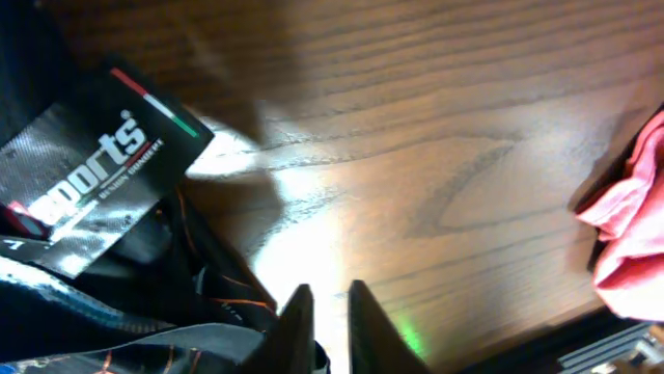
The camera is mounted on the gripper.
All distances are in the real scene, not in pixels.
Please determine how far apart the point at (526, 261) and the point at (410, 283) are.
8.4 cm

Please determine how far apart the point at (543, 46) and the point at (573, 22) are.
1.4 cm

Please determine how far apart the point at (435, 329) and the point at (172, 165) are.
20.2 cm

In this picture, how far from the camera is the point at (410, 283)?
18.4 cm

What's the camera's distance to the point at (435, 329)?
22.0 cm

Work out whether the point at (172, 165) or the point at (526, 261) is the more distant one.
the point at (526, 261)

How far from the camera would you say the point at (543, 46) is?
12.9 cm

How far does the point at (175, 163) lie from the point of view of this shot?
8.3 cm

